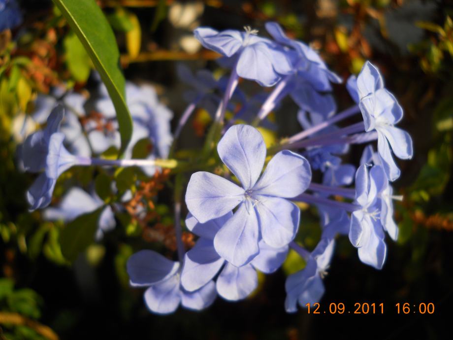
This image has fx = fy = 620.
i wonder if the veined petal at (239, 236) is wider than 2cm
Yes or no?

No.

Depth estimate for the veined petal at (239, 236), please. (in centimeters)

12.5

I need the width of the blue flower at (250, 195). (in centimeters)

2.7

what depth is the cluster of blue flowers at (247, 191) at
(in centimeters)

13.0

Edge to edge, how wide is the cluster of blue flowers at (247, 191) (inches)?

3.4

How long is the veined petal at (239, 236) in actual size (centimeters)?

1.3

